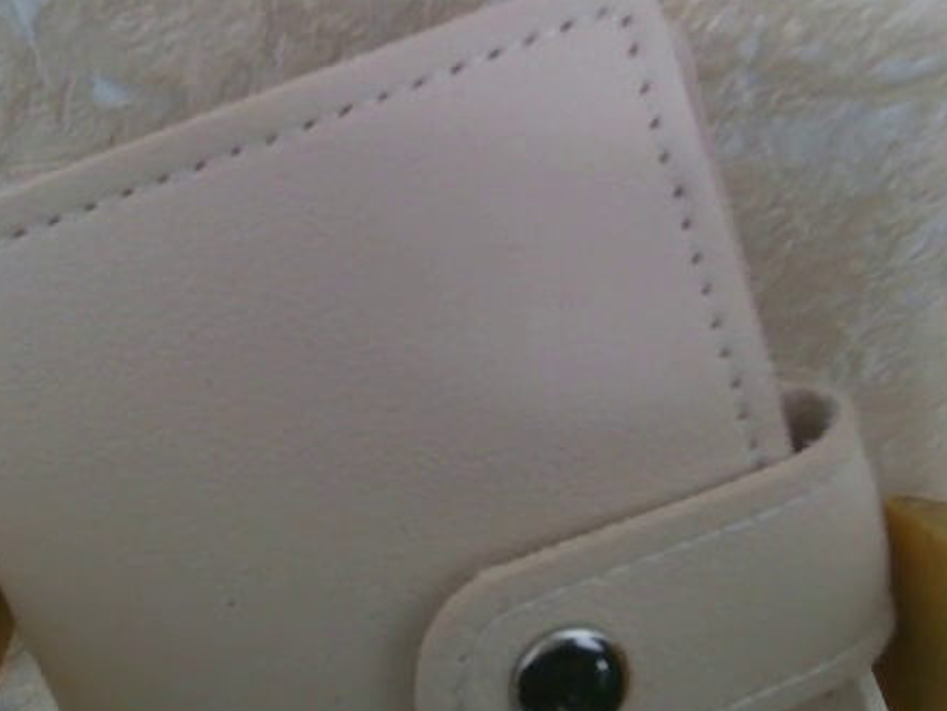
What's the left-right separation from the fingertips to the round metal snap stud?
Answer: right: 1.3 cm
